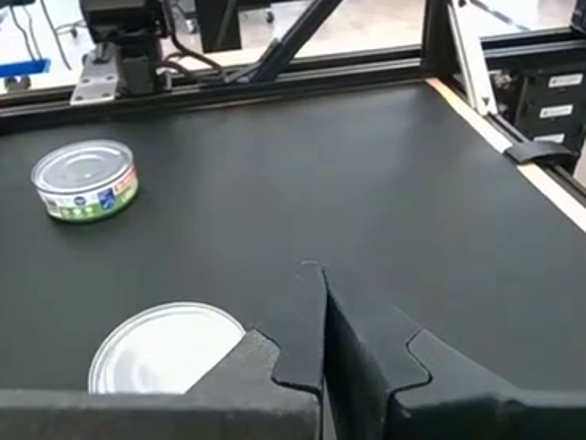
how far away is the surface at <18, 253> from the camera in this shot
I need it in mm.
398 millimetres
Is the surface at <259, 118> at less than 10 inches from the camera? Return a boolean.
False
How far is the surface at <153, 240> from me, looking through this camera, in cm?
40.5 centimetres
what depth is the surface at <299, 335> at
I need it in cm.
7.4 centimetres
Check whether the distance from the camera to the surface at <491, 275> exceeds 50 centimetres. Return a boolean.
False
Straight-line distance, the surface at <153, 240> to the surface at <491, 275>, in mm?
252 millimetres
